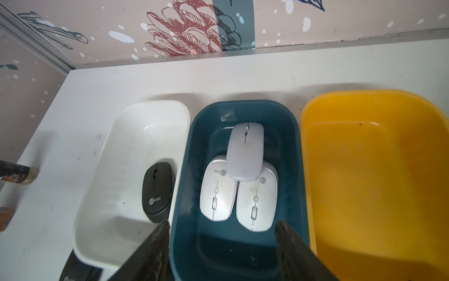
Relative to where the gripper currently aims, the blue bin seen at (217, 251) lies 10mm to the left and 163mm down.
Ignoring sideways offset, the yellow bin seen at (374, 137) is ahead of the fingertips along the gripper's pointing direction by 169mm.
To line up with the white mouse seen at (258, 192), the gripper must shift right.
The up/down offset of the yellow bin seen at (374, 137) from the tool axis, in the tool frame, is 24mm down.
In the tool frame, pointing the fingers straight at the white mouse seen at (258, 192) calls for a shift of 50mm to the right and 83mm down.
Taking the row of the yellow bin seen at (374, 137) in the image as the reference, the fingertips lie below it.
